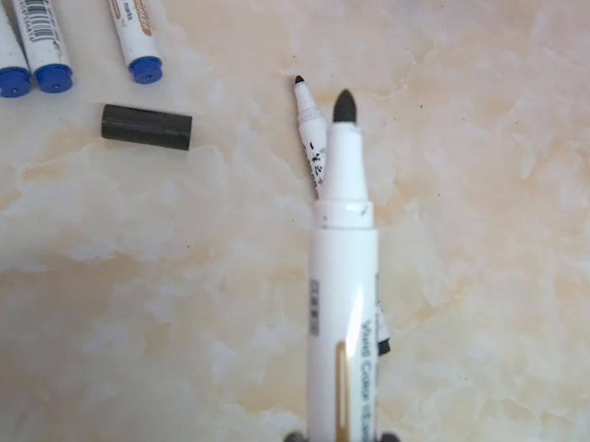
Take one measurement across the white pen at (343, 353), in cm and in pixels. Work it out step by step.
True size: about 1.1 cm
Edge pixels: (308, 353), (376, 354)
Size in the image = sqrt((376 - 308)^2 + (354 - 353)^2) = 68 px
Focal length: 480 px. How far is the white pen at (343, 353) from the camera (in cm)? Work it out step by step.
Distance = focal length * true size / size in the image = 480 * 1.1 / 68 = 7.8 cm
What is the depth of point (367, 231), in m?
0.08
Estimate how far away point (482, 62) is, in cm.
28.5
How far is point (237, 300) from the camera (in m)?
0.20
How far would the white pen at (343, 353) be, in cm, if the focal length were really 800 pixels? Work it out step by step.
Distance = focal length * true size / size in the image = 800 * 1.1 / 68 = 12.9 cm
